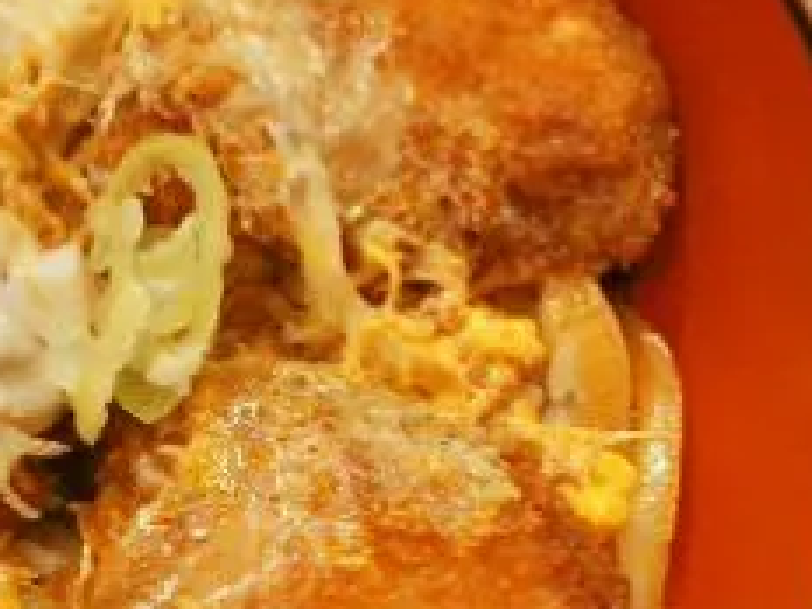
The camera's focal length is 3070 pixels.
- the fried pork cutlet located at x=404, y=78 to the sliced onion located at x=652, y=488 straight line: 5 centimeters
